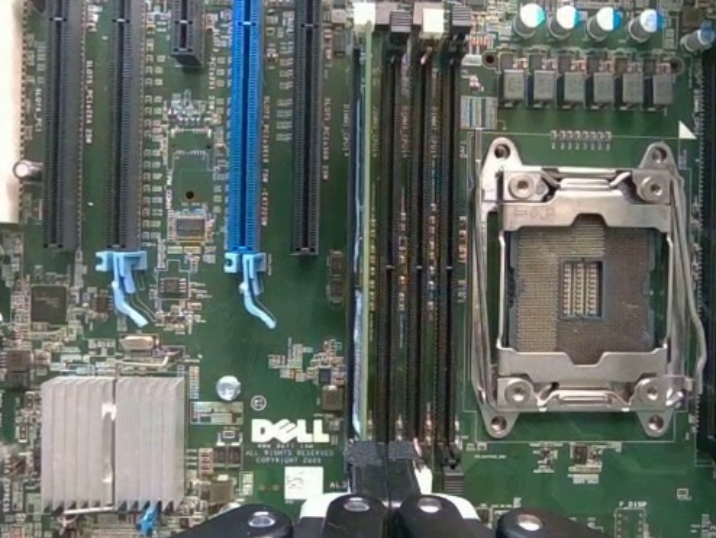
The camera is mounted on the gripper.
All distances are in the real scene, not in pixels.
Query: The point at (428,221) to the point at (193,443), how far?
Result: About 0.112 metres.
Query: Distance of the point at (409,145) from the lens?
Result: About 0.197 metres.
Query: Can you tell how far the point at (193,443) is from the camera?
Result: About 0.199 metres.
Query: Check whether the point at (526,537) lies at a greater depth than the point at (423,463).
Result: No.
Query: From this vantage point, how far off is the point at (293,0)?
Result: About 0.196 metres.
